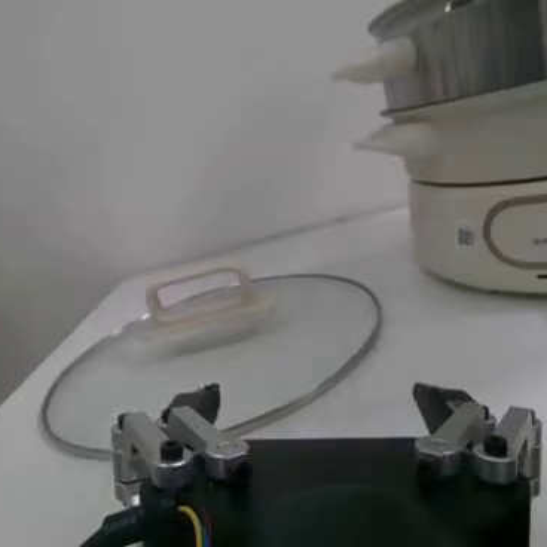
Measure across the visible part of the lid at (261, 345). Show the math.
Actual span ≈ 29.1 cm
Endpoints: (54, 383), (380, 324)
Span in pixels = √((380 - 54)² + (383 - 324)²) = 331 px
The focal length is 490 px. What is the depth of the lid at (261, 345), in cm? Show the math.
Depth = focal length · actual span / span in pixels = 490 · 29.1 / 331 = 43.1 cm
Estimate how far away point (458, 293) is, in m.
0.40
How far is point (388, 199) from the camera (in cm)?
73.9
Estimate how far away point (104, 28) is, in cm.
66.6
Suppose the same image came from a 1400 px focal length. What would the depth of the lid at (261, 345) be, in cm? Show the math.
Depth = focal length · actual span / span in pixels = 1400 · 29.1 / 331 = 123.1 cm
